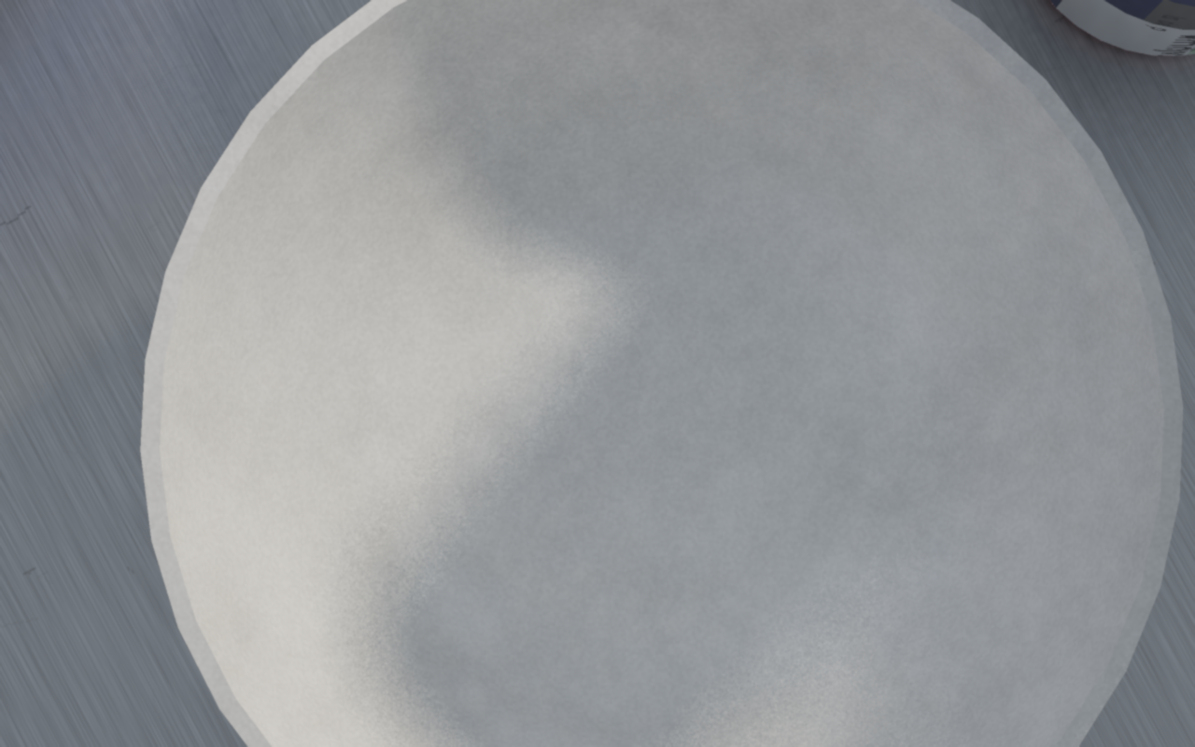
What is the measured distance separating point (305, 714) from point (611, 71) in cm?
11.7

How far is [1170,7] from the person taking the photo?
0.591 metres

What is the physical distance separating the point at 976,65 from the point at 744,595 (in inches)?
3.95

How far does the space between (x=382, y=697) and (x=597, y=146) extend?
0.326 ft

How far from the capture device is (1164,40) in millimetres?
623

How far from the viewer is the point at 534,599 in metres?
0.639

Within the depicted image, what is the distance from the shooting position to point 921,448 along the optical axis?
25.12 inches

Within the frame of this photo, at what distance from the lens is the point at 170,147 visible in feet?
2.121

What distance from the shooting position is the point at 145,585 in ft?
2.109

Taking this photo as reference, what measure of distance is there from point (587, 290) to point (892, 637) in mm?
78

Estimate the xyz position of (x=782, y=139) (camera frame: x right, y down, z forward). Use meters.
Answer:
(0.031, -0.039, 0.634)

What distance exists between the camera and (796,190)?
638 millimetres

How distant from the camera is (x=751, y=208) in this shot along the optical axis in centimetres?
64.1

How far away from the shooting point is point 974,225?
2.048ft

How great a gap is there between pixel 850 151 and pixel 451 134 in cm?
6.7

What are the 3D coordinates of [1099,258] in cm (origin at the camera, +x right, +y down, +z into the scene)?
(8.0, -1.8, 60.4)

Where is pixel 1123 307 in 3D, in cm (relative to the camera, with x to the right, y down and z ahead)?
(8.4, -1.0, 60.2)

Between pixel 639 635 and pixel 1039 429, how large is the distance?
76 mm
